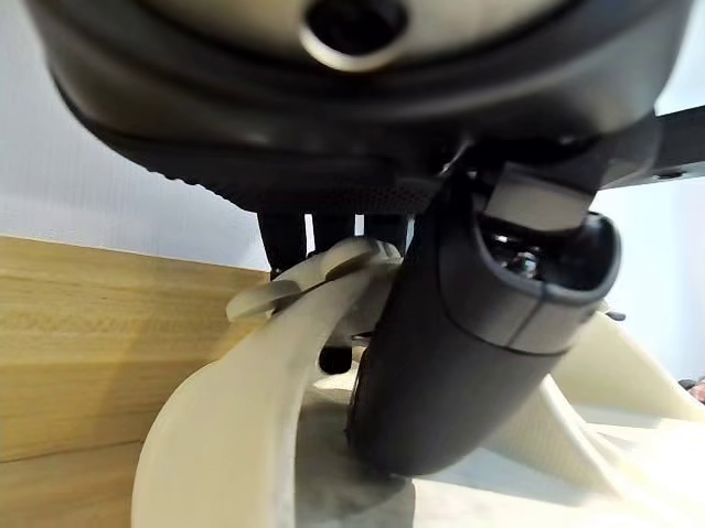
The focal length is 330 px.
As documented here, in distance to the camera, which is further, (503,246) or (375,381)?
(375,381)

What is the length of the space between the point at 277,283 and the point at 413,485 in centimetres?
7.3

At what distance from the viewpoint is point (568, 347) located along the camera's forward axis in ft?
0.207

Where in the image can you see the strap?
(275, 353)

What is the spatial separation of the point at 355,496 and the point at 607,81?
0.110 meters

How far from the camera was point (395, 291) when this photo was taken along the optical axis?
0.076m

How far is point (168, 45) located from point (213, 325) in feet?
0.472

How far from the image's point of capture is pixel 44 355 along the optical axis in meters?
0.131

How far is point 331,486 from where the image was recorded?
0.312ft

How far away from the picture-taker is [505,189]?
57 millimetres

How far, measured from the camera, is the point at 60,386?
0.434ft

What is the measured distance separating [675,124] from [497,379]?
15.7 cm

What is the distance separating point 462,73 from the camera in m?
0.048

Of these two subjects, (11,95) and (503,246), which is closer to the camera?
(503,246)

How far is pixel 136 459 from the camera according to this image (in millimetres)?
137

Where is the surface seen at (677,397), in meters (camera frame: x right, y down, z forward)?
(0.135, 0.055, 0.130)

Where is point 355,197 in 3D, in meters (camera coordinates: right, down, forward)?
(0.001, -0.014, 0.073)
